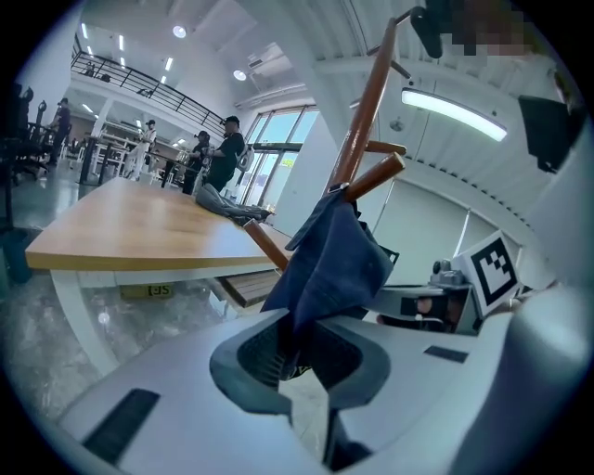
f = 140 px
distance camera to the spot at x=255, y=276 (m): 1.6
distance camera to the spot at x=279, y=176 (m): 4.1
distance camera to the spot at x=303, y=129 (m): 3.8
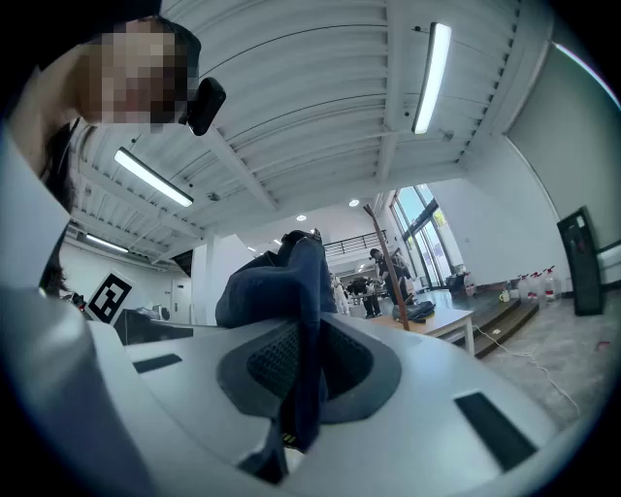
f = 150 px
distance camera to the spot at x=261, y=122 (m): 1.3
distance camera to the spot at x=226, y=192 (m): 2.1
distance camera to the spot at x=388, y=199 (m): 6.6
